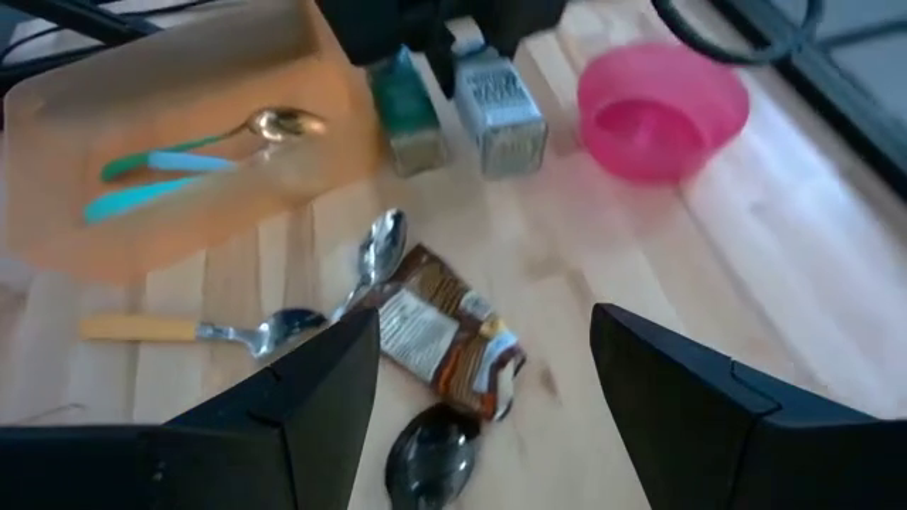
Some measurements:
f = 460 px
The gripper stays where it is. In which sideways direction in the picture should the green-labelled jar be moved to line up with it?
Right
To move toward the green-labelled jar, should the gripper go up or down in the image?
Up
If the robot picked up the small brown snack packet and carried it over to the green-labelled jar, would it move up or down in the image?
Up
